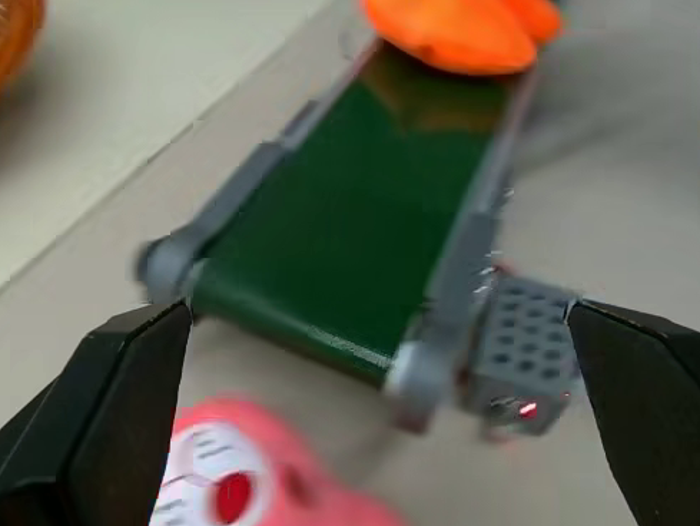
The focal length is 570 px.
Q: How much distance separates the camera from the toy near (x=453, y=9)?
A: 293 millimetres
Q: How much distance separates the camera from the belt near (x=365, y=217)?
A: 229 millimetres
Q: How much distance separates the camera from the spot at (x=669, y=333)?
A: 79 millimetres
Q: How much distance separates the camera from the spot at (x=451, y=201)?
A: 238 millimetres
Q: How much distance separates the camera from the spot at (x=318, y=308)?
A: 198 millimetres
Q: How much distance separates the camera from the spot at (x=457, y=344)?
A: 187 millimetres
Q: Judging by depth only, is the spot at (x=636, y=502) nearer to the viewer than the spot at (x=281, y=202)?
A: Yes
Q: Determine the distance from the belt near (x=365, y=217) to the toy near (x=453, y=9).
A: 136 millimetres
